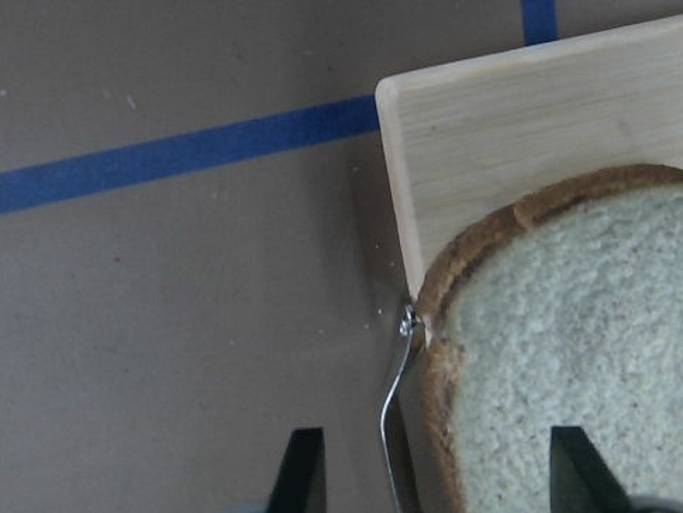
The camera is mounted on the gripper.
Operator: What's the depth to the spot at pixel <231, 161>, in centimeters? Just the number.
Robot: 17.1
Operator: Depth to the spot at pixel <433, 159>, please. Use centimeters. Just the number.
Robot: 16.5
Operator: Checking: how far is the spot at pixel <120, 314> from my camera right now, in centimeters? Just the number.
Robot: 18.1
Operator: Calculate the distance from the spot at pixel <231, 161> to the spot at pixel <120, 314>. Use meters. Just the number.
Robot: 0.052
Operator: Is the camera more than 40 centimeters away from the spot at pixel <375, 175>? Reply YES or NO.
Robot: NO
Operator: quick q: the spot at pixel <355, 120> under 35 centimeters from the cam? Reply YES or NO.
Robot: YES
